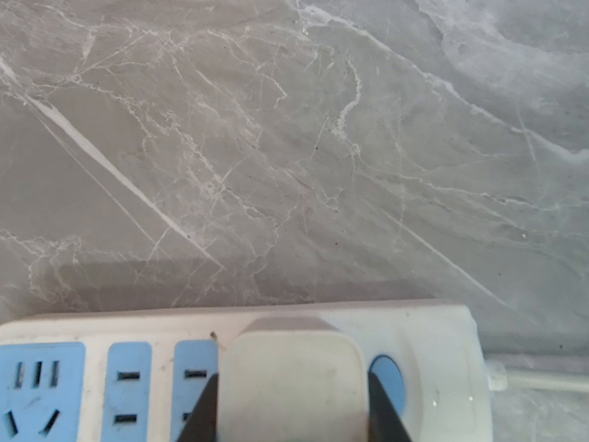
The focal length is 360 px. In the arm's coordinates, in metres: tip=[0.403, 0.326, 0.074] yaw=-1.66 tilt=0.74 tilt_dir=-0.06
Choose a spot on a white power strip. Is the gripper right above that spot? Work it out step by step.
White power strip: at (424, 333)
Where the gripper would land: (298, 395)
Gap right in the picture ≈ 0.045 m
Gap up in the picture ≈ 0.012 m
Picture right, in the arm's axes = (cos(yaw), sin(yaw)) = (cos(-1.66), sin(-1.66)) = (-0.089, -0.996)
Picture up, in the arm's axes = (-sin(yaw), cos(yaw)) = (0.996, -0.089)
Move = gap right * picture right + gap up * picture up = 0.045 * (-0.089, -0.996) + 0.012 * (0.996, -0.089) = (0.008, -0.046) m
Target = tip + move = (0.403, 0.326) + (0.008, -0.046) = (0.411, 0.280) m
Length of the move = sqrt(0.008^2 + (-0.046)^2) = 0.047 m
Lined up (within 0.02 m)? 0.047 >= 0.02, so no
